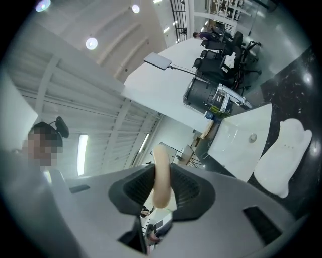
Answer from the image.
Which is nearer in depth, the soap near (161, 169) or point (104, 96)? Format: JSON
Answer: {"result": "soap near (161, 169)"}
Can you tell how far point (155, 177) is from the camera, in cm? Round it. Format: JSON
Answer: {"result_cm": 10}
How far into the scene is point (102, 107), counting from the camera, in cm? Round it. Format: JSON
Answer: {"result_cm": 173}
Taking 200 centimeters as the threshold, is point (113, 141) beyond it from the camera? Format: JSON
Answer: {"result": true}
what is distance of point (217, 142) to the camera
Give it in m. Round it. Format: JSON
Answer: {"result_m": 0.47}
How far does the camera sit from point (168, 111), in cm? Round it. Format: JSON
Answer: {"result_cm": 152}
